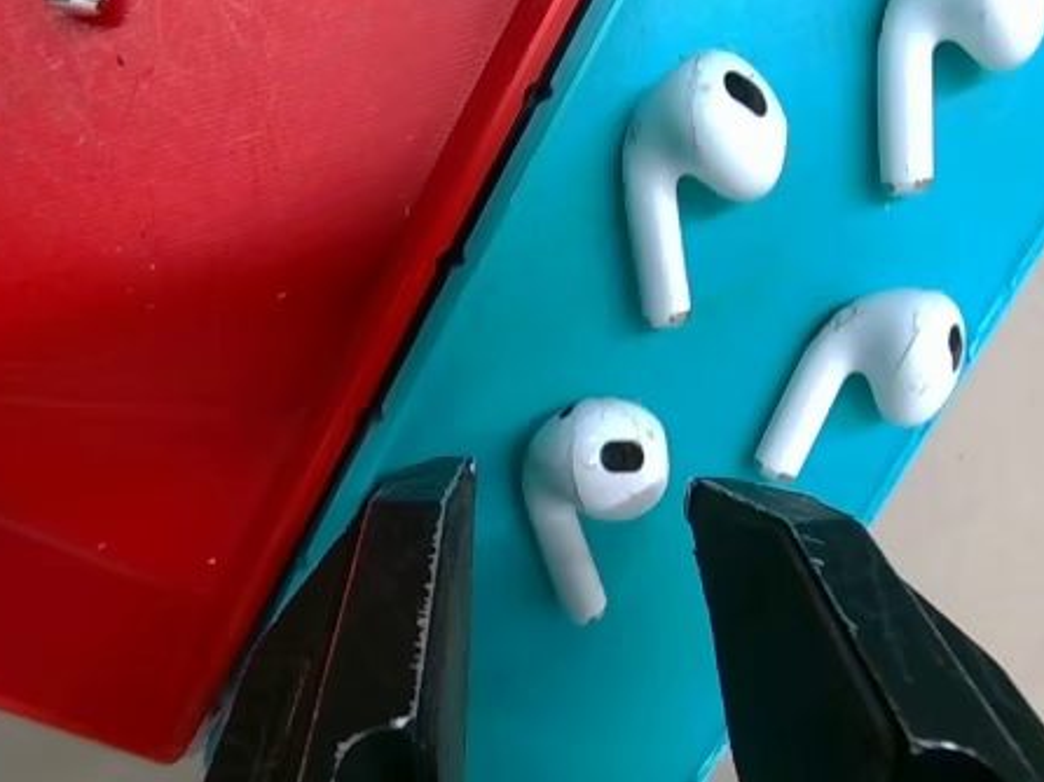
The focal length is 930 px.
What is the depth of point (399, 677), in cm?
6.2
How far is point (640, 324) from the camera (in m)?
0.12
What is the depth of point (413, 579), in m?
0.07
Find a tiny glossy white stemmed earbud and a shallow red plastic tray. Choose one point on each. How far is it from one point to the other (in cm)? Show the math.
Tiny glossy white stemmed earbud: pixel (600, 457), depth ≈ 10.8 cm
Shallow red plastic tray: pixel (111, 268), depth ≈ 10.4 cm
Offset across the image ≈ 6.0 cm
Depth offset = 10.8 - 10.4 = 0.4 cm
Total distance = √(offset across the image² + depth offset²) = √(6.0² + 0.4²) = 6.0 cm
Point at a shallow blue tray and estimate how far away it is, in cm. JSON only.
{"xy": [818, 251], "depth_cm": 11.7}
